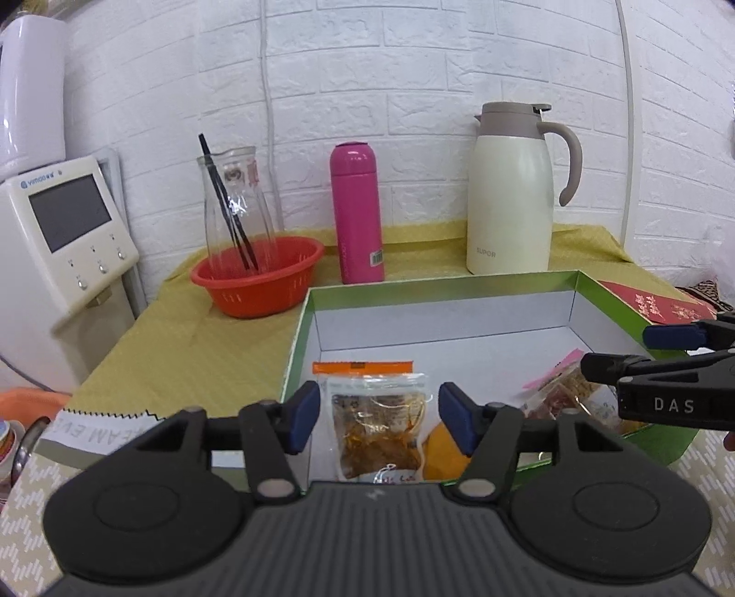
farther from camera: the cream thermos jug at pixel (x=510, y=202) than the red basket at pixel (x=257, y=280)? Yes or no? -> Yes.
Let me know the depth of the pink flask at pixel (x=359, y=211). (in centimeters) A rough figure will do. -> 44 centimeters.
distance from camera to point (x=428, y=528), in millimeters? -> 49 millimeters.
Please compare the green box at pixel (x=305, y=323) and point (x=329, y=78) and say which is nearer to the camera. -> The green box at pixel (x=305, y=323).
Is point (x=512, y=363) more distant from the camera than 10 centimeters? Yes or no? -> Yes.
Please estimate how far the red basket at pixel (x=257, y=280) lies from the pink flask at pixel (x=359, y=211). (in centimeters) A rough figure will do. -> 16 centimeters.
